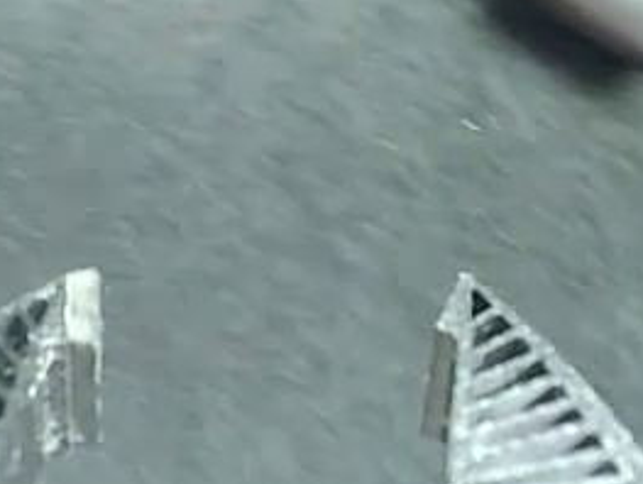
Does pixel column 189, row 328 sit beyond the 3 inches mark from the camera? Answer yes or no. yes
What's the depth of pixel column 460, row 57 in this frame (inches)? A rough figure will do. 8
Let me check the distance from pixel column 460, row 57 to pixel column 387, row 436. Give it in inches. A rough figure will do. 3
How far is pixel column 612, row 50 from me, looking through this camera (inches)? A rough figure will do. 8
Say the depth of pixel column 460, row 45. Give it in inches. A rough figure will do. 8
